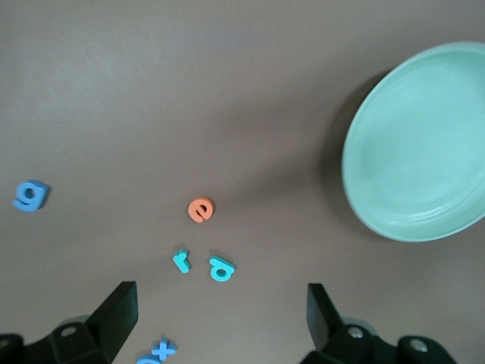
From point (89, 346), how far is the green plate at (425, 143) in centimeters? A rough figure will do. Number only.
=> 34
What is the depth value of point (89, 346) in centimeters? A rough figure will do. Number only.
=> 10
Determine whether point (19, 216) or point (388, 320) is closer to the camera.
=> point (19, 216)
Could you estimate how far point (157, 38) is from the camera in centimeters? A rough figure will do. Number only.
=> 26
Less than 60 cm between the lens and the green plate at (425, 143)? (Y/N)
=> Y
